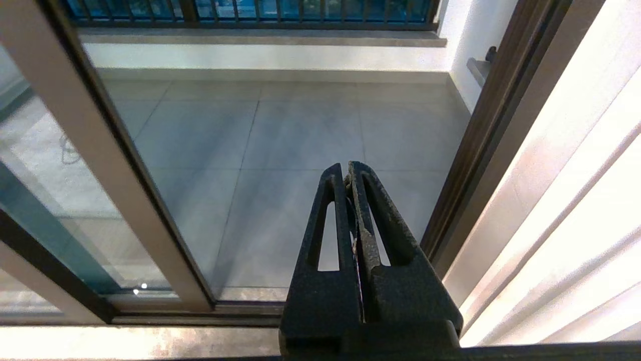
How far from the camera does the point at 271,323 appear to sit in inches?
42.10

